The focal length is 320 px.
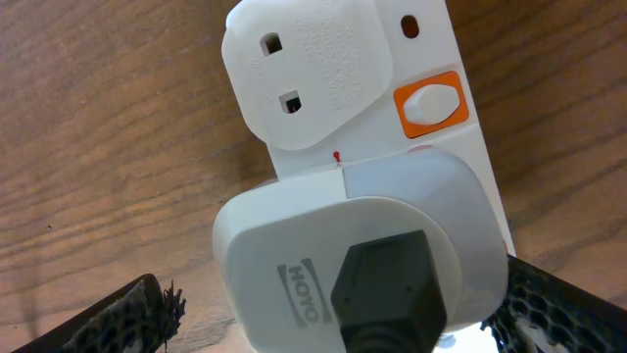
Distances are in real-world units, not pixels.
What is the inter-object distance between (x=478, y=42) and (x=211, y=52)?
0.100 m

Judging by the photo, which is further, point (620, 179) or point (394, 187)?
point (620, 179)

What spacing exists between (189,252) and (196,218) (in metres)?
0.017

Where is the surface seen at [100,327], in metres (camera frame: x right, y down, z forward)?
(-0.046, 0.034, 0.069)

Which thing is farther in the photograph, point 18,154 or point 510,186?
point 18,154

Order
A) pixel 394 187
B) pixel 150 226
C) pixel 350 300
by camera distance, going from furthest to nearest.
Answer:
pixel 150 226 > pixel 394 187 > pixel 350 300

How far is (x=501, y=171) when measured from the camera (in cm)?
11.4

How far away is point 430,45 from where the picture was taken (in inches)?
3.60

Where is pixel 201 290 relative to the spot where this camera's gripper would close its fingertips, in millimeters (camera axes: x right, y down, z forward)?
(-50, 19, 51)

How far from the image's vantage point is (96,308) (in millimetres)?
73

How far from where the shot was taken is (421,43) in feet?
0.299

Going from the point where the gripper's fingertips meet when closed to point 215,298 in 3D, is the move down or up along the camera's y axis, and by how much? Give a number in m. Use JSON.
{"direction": "down", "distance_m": 0.022}

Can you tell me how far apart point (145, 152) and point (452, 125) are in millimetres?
124

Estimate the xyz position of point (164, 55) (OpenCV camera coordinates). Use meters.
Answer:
(-0.061, -0.049, 0.131)

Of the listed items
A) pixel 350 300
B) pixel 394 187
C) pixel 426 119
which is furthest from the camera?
pixel 426 119

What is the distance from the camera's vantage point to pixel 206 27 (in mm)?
126

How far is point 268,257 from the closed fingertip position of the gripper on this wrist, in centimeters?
2.8

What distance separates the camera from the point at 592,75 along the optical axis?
0.105 meters

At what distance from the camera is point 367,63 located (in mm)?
90

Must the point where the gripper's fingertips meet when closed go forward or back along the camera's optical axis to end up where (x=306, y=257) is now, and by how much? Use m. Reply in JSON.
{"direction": "back", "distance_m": 0.024}

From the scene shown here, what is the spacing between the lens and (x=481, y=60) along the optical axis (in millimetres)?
110

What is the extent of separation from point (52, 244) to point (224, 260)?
0.135 meters

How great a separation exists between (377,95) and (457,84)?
0.96 inches

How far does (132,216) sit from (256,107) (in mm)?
91

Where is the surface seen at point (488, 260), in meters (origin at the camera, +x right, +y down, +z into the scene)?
(0.037, 0.018, 0.066)

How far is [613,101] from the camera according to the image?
0.105 meters

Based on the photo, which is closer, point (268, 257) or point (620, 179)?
point (268, 257)
